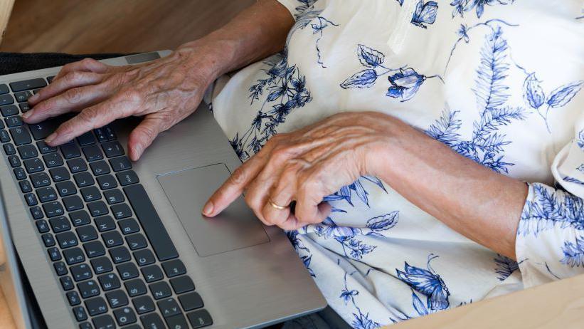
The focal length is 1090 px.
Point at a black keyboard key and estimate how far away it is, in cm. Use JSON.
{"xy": [151, 222], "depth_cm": 112.0}
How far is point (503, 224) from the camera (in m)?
1.096
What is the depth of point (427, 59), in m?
1.163
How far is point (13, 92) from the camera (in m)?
1.245
